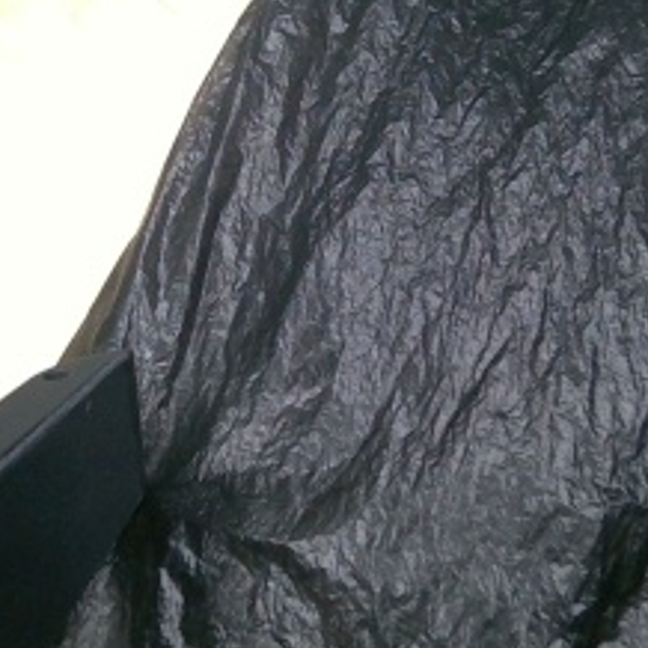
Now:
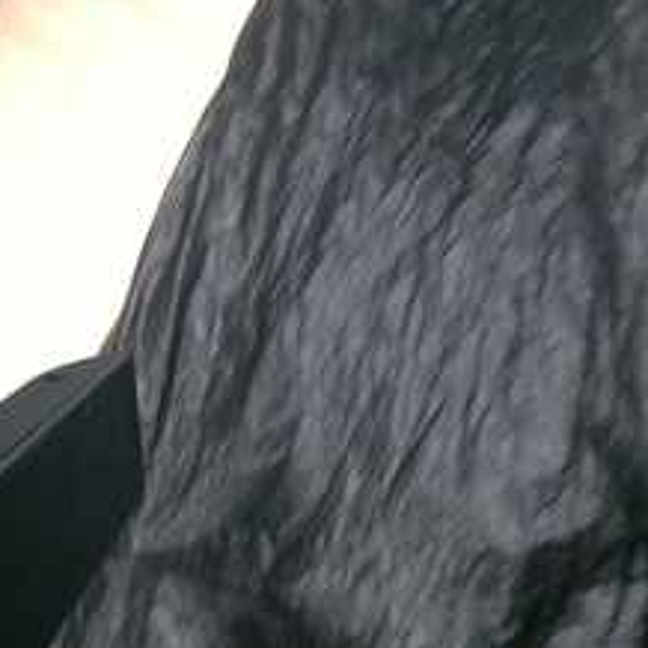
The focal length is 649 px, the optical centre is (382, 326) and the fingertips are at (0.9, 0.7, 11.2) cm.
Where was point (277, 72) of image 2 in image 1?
out of view
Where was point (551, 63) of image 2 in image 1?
out of view
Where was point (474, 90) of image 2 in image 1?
[542, 12]
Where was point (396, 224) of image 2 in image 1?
[452, 148]
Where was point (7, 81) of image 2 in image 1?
out of view
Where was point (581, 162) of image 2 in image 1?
out of view
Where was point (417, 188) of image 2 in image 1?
[478, 111]
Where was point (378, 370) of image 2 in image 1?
[431, 303]
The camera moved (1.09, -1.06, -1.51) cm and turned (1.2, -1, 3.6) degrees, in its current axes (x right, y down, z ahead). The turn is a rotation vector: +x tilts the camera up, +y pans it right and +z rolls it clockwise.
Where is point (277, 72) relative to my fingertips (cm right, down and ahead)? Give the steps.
Same point in image 1: out of view, so can't triangulate
Estimated depth ~ 16.5 cm
Right of the camera = (x - centre x) * depth / focal length = (277 - 382) * 16.5 / 649 = -2.7 cm
Down from the camera = (y - centre y) * depth / focal length = (72 - 326) * 16.5 / 649 = -6.5 cm
From the fingertips = (right, down, depth) - fingertips = (-2.7, -6.5, 16.5) - (0.9, 0.7, 11.2) = (-3.6, -7.2, 5.3) cm
Between the fingers? no
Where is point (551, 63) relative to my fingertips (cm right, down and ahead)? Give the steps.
Same point in image 1: out of view, so can't triangulate
Estimated depth ~ 16.1 cm
Right of the camera = (x - centre x) * depth / focal length = (551 - 382) * 16.1 / 649 = 4.2 cm
Down from the camera = (y - centre y) * depth / focal length = (63 - 326) * 16.1 / 649 = -6.5 cm
From the fingertips = (right, down, depth) - fingertips = (4.2, -6.5, 16.1) - (0.9, 0.7, 11.2) = (3.3, -7.2, 4.9) cm
Between the fingers? no
